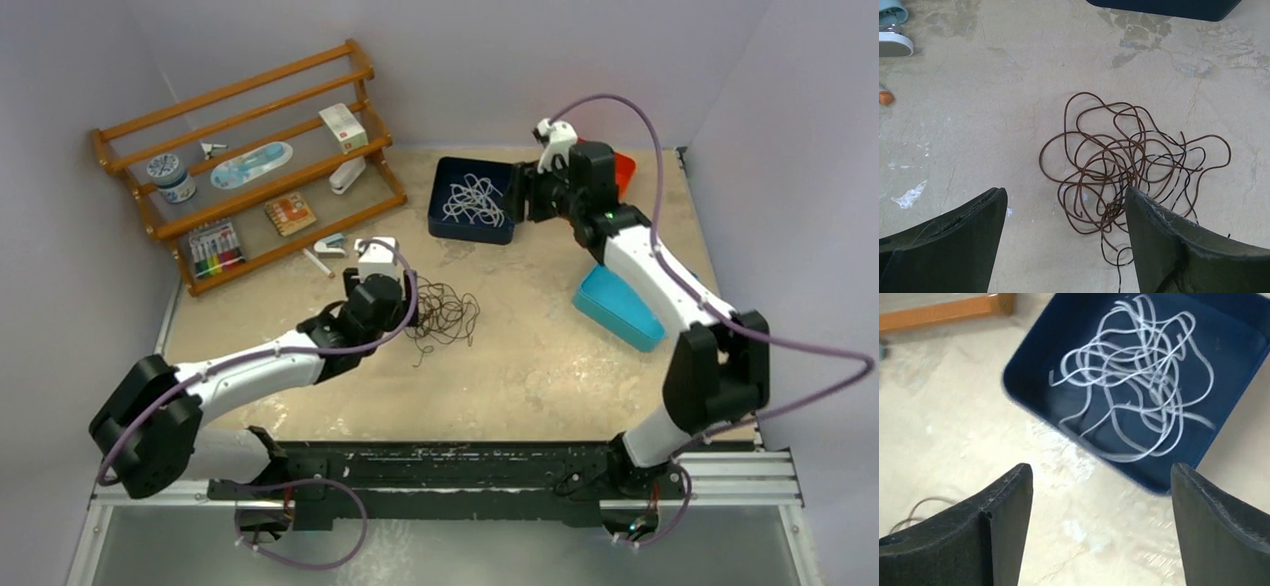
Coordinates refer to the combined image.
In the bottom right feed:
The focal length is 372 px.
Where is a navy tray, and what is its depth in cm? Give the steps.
Pixel: (1240, 324)
Edges: (1054, 294), (1232, 410)
Size in the image = √((1232 - 1054)² + (410 - 294)²) = 212 px
True size ≈ 19.3 cm
Depth = focal length × true size / size in the image = 372 × 19.3 / 212 = 33.9 cm
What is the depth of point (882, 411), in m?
0.410
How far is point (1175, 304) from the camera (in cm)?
36.8
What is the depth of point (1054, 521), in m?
0.351
